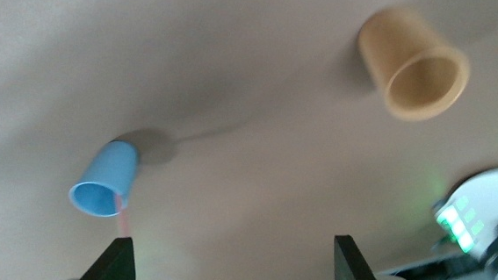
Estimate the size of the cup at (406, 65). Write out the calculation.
Real span ~ 14.2 cm
Endpoints: (362, 26), (451, 105)
Span in the image = sqrt((451 - 362)**2 + (105 - 26)**2) = 119 px
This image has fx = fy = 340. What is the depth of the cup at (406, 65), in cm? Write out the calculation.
Distance = focal length * real span / span in the image = 340 * 14.2 / 119 = 40.6 cm
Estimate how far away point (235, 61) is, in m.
0.469
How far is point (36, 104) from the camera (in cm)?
51.7
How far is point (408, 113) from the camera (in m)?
0.367
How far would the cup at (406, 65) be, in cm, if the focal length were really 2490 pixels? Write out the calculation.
Distance = focal length * real span / span in the image = 2490 * 14.2 / 119 = 297.1 cm
